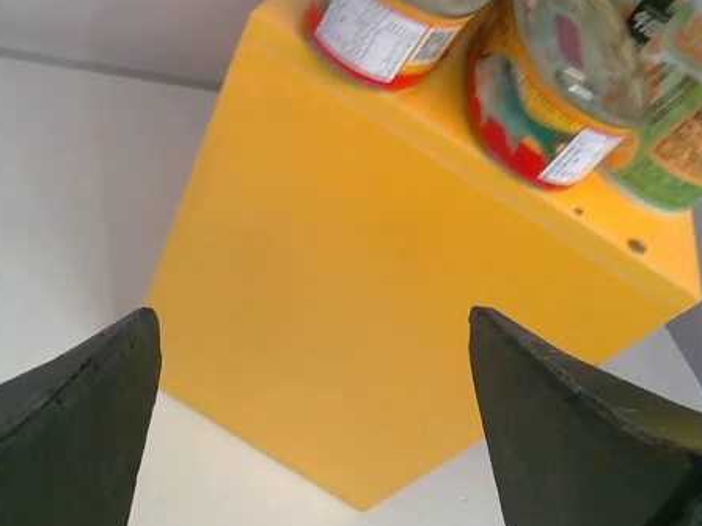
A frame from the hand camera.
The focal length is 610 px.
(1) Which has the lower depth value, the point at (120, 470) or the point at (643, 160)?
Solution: the point at (120, 470)
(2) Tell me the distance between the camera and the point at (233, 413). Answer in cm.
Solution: 48.8 centimeters
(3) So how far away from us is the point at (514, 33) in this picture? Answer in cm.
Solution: 26.1 centimeters
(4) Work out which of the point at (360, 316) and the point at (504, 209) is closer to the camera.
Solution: the point at (504, 209)
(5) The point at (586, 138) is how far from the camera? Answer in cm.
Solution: 24.4 centimeters
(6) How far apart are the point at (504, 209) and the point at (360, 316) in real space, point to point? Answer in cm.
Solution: 11.7 centimeters
